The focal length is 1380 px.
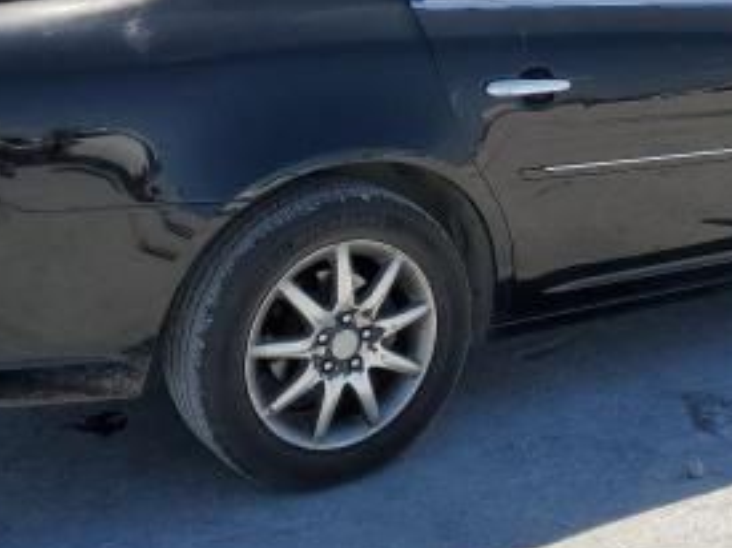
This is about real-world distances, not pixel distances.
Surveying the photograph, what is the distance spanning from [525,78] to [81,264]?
1.19 metres

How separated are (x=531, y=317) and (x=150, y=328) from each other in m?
1.08

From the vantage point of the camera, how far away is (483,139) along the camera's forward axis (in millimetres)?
3373

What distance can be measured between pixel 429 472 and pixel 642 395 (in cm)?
78

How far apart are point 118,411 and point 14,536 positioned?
0.66m

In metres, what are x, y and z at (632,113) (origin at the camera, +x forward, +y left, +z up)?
(3.59, -0.70, 0.42)

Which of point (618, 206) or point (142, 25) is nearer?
point (142, 25)

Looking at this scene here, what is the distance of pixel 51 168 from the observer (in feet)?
9.60

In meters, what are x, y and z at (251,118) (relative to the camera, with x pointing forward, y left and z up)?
(3.07, 0.25, 0.35)

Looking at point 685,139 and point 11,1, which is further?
point 685,139

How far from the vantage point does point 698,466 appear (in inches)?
141

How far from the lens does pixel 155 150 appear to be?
2.99 m

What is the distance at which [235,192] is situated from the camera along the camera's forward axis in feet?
10.1

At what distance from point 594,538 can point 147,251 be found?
1225 mm

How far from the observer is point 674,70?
3.66 m

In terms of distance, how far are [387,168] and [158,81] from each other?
0.62m

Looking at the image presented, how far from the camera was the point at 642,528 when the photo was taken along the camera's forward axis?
329 centimetres

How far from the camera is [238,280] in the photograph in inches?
123

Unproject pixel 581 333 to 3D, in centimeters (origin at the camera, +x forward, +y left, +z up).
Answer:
(443, -69, -19)

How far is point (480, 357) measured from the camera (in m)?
4.24
